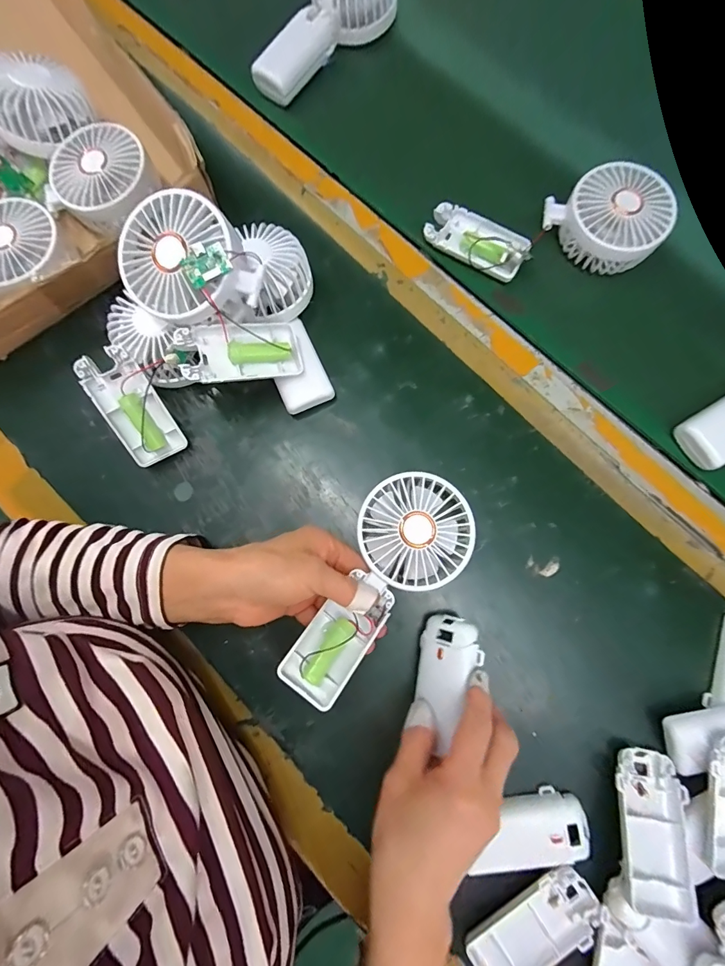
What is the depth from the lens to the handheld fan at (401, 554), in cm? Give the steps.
Opposite edges: (457, 489), (278, 676)
True size across the view ≈ 19.2 cm
Size in the image = √((457 - 278)² + (676 - 489)²) = 259 px
Focal length ≈ 410 px
Depth = focal length · true size / size in the image = 410 · 19.2 / 259 = 30.4 cm
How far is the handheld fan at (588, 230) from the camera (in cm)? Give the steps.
Opposite edges: (428, 245), (671, 187)
True size across the view ≈ 22.3 cm
Size in the image = √((671 - 428)² + (245 - 187)²) = 250 px
Depth = focal length · true size / size in the image = 410 · 22.3 / 250 = 36.6 cm
